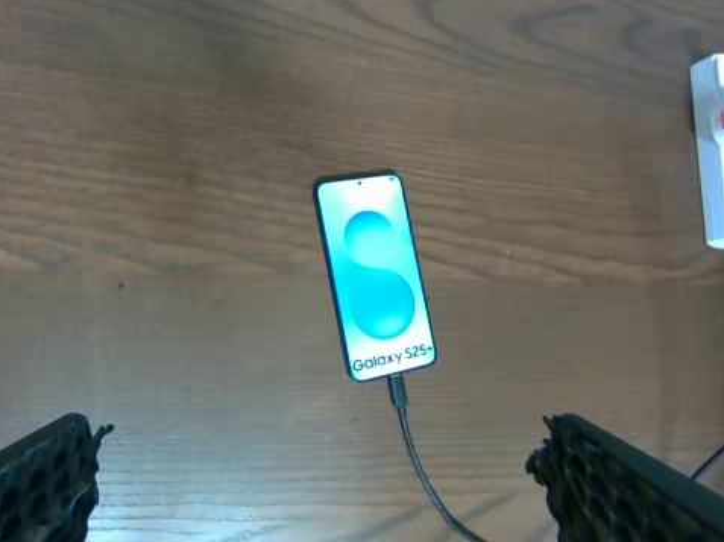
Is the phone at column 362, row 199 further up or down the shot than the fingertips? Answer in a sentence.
The phone at column 362, row 199 is further up in the shot.

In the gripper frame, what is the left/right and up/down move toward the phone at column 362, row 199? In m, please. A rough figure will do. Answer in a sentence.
The gripper should go 0.04 metres to the right and 0.05 metres down.

